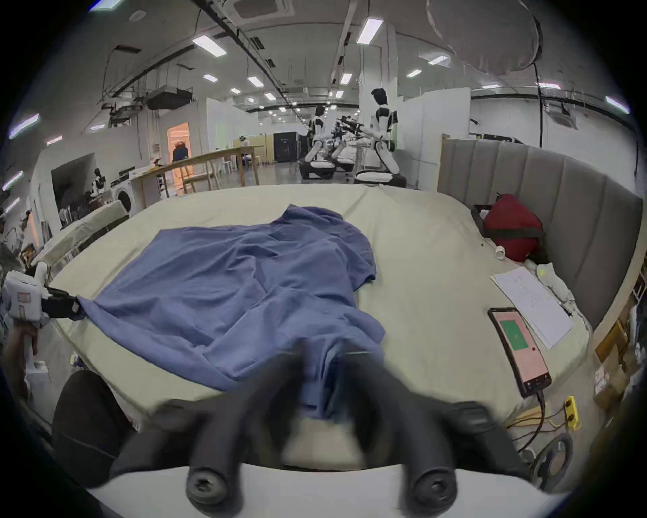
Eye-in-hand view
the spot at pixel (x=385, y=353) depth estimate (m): 0.206
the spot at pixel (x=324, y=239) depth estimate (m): 0.382
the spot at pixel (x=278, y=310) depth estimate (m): 0.238
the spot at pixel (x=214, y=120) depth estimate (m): 5.054
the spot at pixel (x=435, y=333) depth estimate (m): 0.221
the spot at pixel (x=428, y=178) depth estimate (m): 2.633
